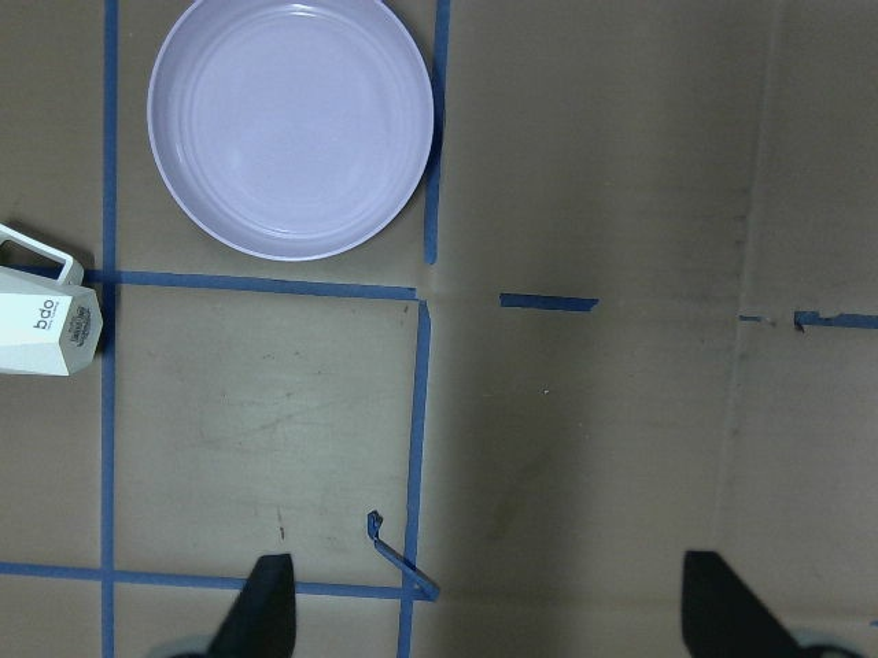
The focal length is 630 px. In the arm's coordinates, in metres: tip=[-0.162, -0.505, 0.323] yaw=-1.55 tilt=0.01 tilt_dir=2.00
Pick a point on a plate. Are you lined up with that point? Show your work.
Plate: at (291, 108)
Going straight down, the gripper lands at: (461, 360)
Offset right in the image ≈ -0.122 m
Offset up in the image ≈ 0.188 m
Image right, in the arm's axes = (cos(yaw), sin(yaw)) = (cos(-1.55), sin(-1.55)) = (0.021, -1.000)
Image up, in the arm's axes = (-sin(yaw), cos(yaw)) = (1.000, 0.021)
Move = offset right * image right + offset up * image up = -0.122 * (0.021, -1.000) + 0.188 * (1.000, 0.021) = (0.185, 0.126) m
Target = tip + move = (-0.162, -0.505) + (0.185, 0.126) = (0.023, -0.379) m
Length of the move = sqrt(0.185^2 + 0.126^2) = 0.224 m
Lined up (within 0.02 m)? 0.224 >= 0.02, so no
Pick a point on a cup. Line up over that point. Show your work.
Cup: at (50, 315)
Going straight down, the gripper lands at: (461, 360)
Offset right in the image ≈ -0.277 m
Offset up in the image ≈ 0.043 m
Image right, in the arm's axes = (cos(yaw), sin(yaw)) = (cos(-1.55), sin(-1.55)) = (0.021, -1.000)
Image up, in the arm's axes = (-sin(yaw), cos(yaw)) = (1.000, 0.021)
Move = offset right * image right + offset up * image up = -0.277 * (0.021, -1.000) + 0.043 * (1.000, 0.021) = (0.037, 0.278) m
Target = tip + move = (-0.162, -0.505) + (0.037, 0.278) = (-0.125, -0.227) m
Length of the move = sqrt(0.037^2 + 0.278^2) = 0.280 m
Lined up before moving (within 0.02 m)? 0.280 >= 0.02, so no
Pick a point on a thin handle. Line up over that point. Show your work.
Thin handle: at (72, 273)
Going straight down, the gripper lands at: (461, 360)
Offset right in the image ≈ -0.282 m
Offset up in the image ≈ 0.071 m
Image right, in the arm's axes = (cos(yaw), sin(yaw)) = (cos(-1.55), sin(-1.55)) = (0.021, -1.000)
Image up, in the arm's axes = (-sin(yaw), cos(yaw)) = (1.000, 0.021)
Move = offset right * image right + offset up * image up = -0.282 * (0.021, -1.000) + 0.071 * (1.000, 0.021) = (0.065, 0.283) m
Target = tip + move = (-0.162, -0.505) + (0.065, 0.283) = (-0.097, -0.222) m
Length of the move = sqrt(0.065^2 + 0.283^2) = 0.290 m
Lined up before moving (within 0.02 m)? 0.290 >= 0.02, so no
